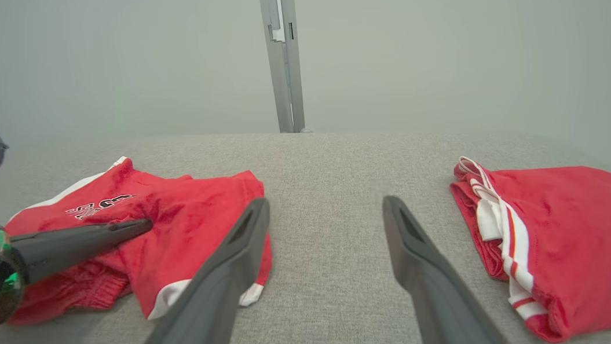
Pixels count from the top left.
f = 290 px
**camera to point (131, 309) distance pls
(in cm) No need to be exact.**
20 centimetres

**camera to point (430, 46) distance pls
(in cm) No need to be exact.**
59 centimetres

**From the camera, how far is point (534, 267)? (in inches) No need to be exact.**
7 inches

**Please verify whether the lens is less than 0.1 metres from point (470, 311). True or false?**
true

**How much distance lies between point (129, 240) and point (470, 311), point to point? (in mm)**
214 millimetres

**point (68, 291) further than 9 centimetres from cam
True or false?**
true

